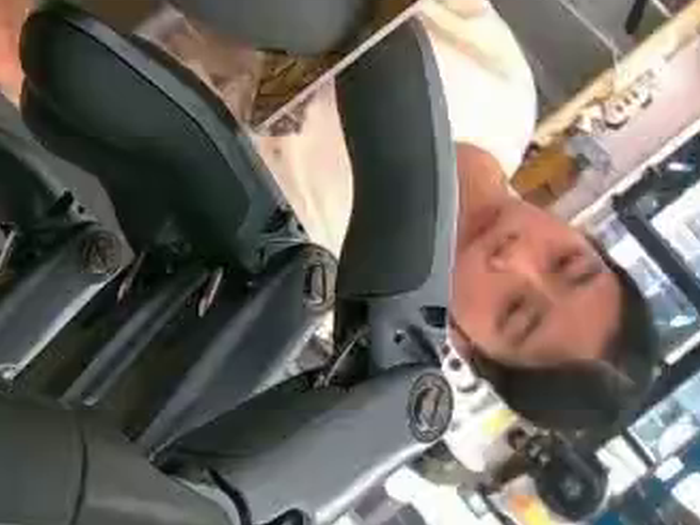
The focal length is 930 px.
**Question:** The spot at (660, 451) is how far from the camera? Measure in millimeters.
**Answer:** Looks like 4979 millimeters.

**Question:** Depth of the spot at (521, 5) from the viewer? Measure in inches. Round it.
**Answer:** Around 111 inches.

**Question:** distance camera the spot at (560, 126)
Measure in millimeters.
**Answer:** Roughly 2725 millimeters from the viewpoint.

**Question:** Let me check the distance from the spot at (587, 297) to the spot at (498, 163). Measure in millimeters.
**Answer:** approx 226 millimeters

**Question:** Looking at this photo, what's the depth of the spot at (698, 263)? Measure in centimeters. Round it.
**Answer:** Approximately 492 centimeters.

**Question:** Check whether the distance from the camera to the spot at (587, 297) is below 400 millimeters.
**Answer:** No

